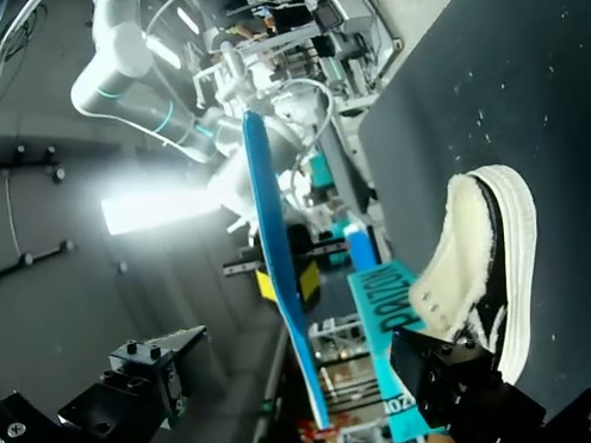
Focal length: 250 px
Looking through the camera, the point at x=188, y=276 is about 322.2 cm away.
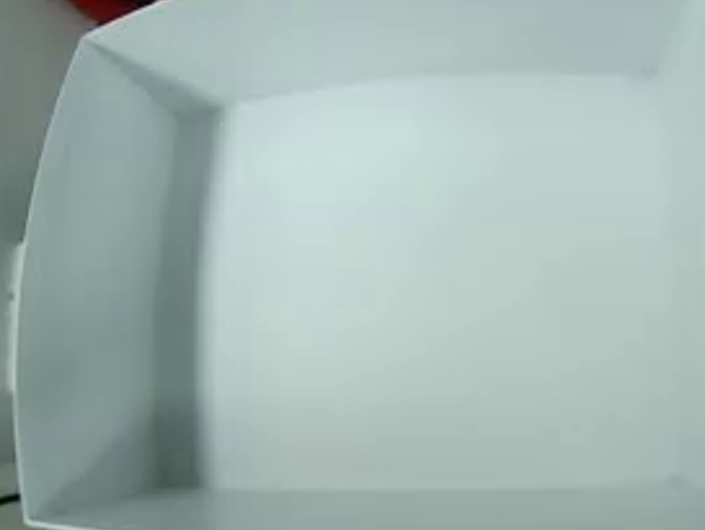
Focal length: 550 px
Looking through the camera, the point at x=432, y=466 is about 32.3 cm away.
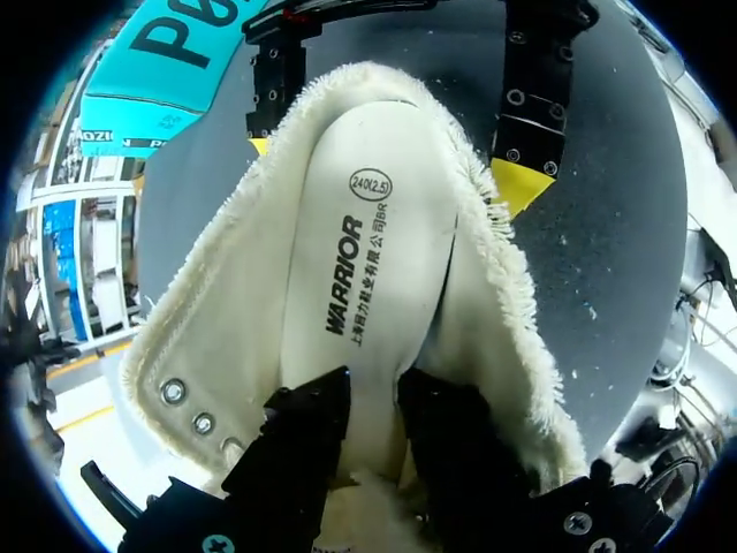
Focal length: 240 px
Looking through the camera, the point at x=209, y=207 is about 16.1 cm away.
